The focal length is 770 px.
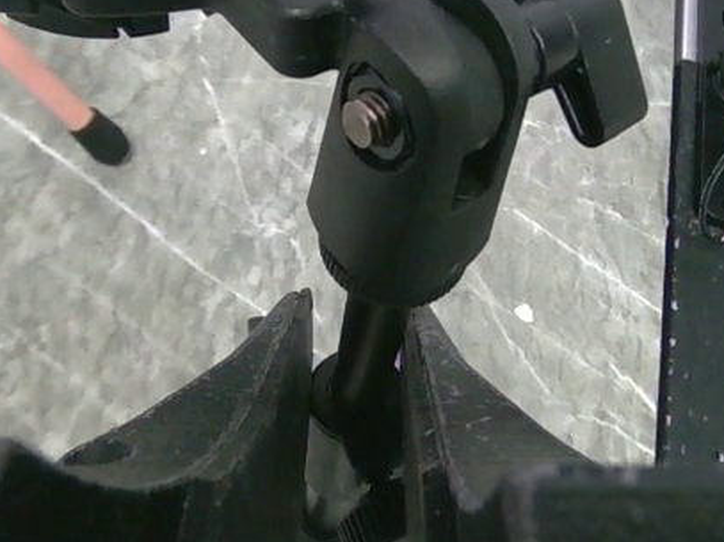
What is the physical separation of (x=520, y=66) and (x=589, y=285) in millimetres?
321

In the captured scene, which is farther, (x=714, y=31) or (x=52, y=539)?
(x=714, y=31)

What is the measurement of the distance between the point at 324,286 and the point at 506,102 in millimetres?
284

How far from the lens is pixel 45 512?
0.119 feet

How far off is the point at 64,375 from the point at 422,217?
0.929 feet

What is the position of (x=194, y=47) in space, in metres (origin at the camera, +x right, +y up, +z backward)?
(-0.092, 0.124, -0.420)

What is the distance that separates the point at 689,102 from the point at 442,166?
423 millimetres

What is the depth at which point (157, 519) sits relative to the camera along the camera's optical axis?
4.5 centimetres

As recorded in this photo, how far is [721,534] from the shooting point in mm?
32

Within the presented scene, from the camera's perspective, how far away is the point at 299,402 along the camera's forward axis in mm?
96

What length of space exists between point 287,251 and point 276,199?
0.029 m

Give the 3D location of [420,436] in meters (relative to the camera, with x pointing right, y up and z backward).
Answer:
(0.007, -0.019, -0.088)

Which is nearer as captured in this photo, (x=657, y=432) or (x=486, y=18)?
(x=486, y=18)

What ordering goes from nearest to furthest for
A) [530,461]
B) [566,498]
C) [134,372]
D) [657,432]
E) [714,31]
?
[566,498] < [530,461] < [134,372] < [657,432] < [714,31]

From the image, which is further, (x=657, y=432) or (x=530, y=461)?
(x=657, y=432)

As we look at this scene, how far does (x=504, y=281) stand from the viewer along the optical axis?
388mm

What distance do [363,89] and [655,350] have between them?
336 millimetres

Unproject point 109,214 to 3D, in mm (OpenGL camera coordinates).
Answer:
(-121, 28, -372)

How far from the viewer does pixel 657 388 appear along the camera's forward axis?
378 millimetres

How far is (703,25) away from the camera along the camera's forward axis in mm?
475

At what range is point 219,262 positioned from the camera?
0.370 metres

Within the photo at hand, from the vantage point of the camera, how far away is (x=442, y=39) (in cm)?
8.5

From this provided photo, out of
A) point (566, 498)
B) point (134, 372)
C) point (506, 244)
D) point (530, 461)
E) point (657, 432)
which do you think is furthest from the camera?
point (506, 244)
